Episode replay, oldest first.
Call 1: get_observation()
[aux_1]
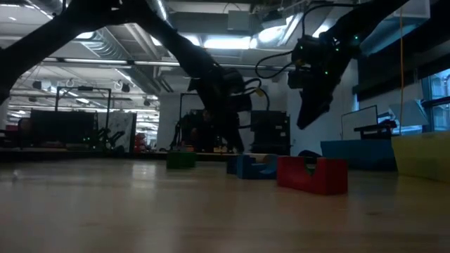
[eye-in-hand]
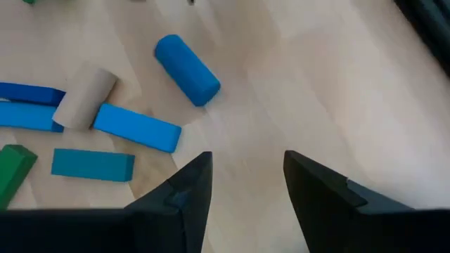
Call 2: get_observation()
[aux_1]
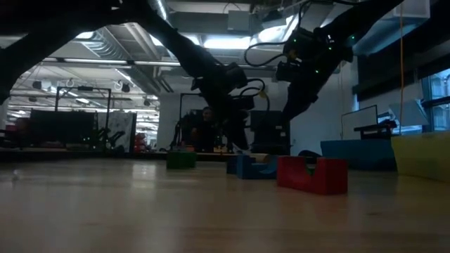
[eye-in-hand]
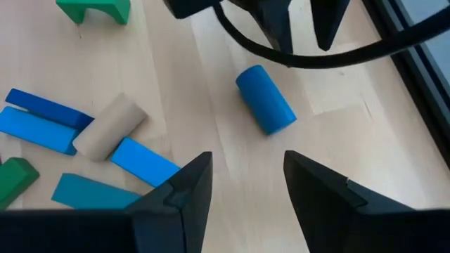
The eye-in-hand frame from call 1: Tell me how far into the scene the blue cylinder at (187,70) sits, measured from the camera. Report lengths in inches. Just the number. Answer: 7.6
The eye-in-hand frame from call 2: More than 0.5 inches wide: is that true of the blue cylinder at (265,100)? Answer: Yes.
